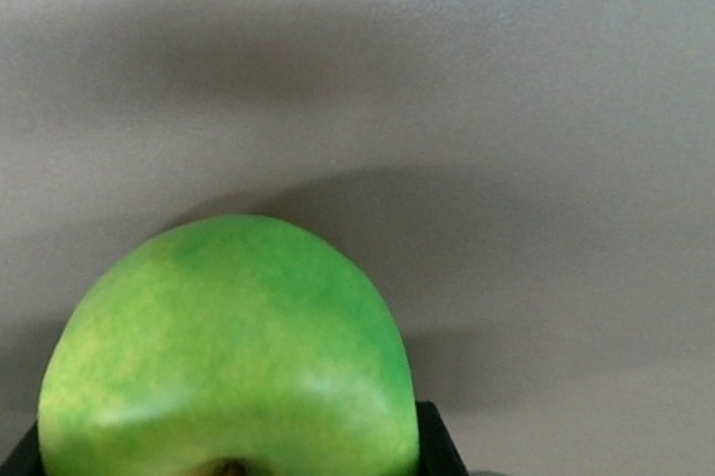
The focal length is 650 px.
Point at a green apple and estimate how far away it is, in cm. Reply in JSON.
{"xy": [230, 411], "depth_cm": 11.0}
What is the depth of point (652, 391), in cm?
18.1
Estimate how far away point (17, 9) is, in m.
0.16
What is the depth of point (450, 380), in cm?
18.2
